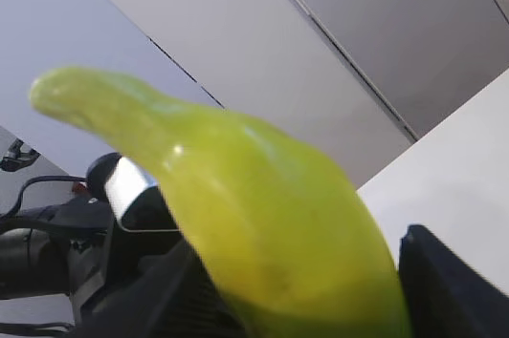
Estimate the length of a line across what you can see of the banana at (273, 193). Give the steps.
True span ≈ 3.4 cm
Opposite edges: (198, 255), (322, 154)
Span in the image = √((322 - 198)² + (255 - 154)²) = 160 px
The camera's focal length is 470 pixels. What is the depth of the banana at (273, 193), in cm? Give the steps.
Depth = focal length × true span / span in the image = 470 × 3.4 / 160 = 10.0 cm
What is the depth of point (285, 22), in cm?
120.3
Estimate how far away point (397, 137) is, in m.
1.39
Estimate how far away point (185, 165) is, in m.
0.10
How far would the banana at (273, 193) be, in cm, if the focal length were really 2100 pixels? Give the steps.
Depth = focal length × true span / span in the image = 2100 × 3.4 / 160 = 44.6 cm
